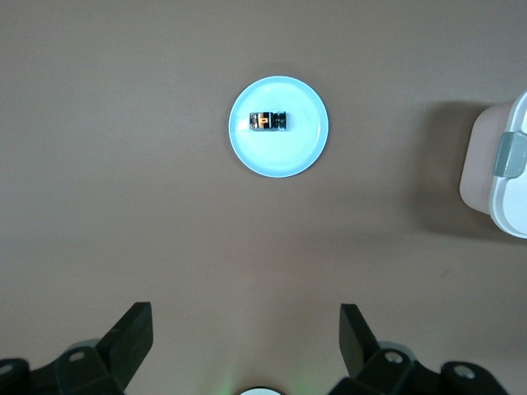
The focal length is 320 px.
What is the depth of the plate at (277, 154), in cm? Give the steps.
Actual span ≈ 18.5 cm
Edges: (278, 76), (278, 177)
Apparent span = 177 − 76 = 101 px
Depth = focal length × actual span / apparent span = 320 × 18.5 / 101 = 58.6 cm
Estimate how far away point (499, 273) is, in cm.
64.4
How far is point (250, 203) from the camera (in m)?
0.64
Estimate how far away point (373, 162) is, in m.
0.61
